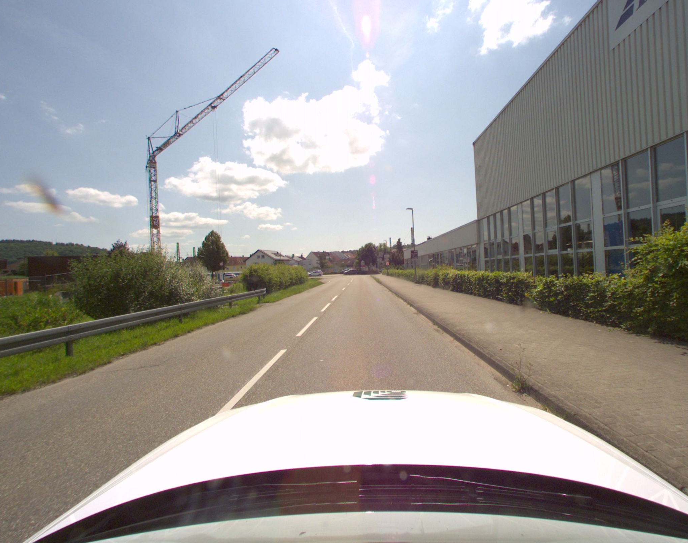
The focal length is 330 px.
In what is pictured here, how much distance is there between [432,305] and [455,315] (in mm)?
2613

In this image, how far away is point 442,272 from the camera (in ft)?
62.7

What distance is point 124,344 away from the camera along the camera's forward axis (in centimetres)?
800

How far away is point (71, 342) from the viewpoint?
715 centimetres

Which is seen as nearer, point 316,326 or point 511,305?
point 316,326

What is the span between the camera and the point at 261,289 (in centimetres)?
1920

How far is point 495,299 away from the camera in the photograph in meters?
11.2

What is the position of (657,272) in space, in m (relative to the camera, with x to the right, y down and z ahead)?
(5.03, 0.01, 4.74)

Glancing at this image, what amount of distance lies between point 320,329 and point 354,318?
1.88 m

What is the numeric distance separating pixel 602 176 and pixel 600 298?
18.9 feet

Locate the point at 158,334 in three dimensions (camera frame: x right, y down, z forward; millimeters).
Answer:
(-4685, 1597, 8880)

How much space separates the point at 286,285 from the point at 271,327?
22.5 metres

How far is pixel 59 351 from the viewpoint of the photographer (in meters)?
7.49

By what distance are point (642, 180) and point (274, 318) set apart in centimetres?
2484

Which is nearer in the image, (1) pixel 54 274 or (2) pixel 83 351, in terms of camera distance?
(2) pixel 83 351

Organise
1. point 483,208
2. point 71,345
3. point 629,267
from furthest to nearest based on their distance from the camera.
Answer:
point 483,208
point 71,345
point 629,267

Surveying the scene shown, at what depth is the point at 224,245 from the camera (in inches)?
3011

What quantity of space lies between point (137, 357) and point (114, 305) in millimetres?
4212

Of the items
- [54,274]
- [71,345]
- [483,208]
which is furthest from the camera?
[54,274]

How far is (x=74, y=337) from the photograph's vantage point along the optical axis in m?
7.10

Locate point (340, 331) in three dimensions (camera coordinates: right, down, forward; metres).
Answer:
(-0.05, 1.46, 8.15)

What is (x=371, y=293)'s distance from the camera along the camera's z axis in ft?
67.8

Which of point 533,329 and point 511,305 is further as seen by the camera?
point 511,305
